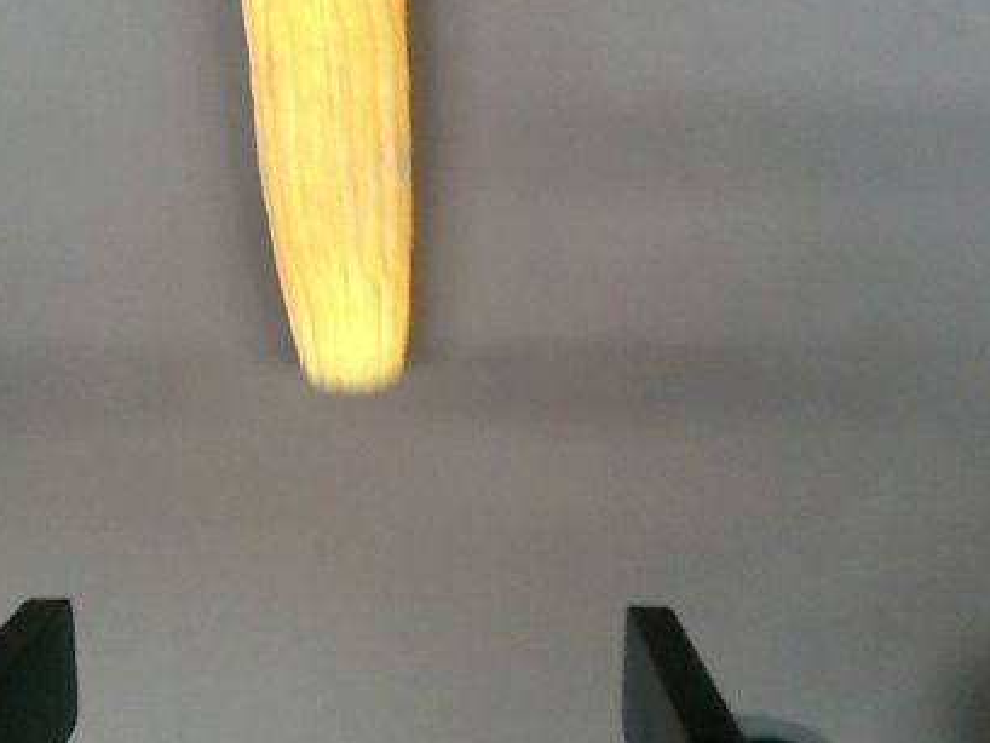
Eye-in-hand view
**Question:** What's the distance from my viewpoint to the corn seen at column 330, row 151? Use inches. Roughly is fine. Don't use digits.
**Answer:** Eleven inches

**Question:** What is the two-direction offset between the gripper axis and the corn seen at column 330, row 151? Use inches. Roughly is fine. Don't use digits.
**Answer:** Left one inch, up three inches

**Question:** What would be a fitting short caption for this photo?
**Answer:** Yellow object on a grey surface

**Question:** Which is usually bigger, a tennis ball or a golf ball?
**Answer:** A tennis ball

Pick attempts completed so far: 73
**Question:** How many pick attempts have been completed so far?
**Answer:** 73 pick attempts

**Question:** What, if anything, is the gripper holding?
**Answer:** Nothing

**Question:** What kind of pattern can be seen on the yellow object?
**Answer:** It has thin lines running along its length.

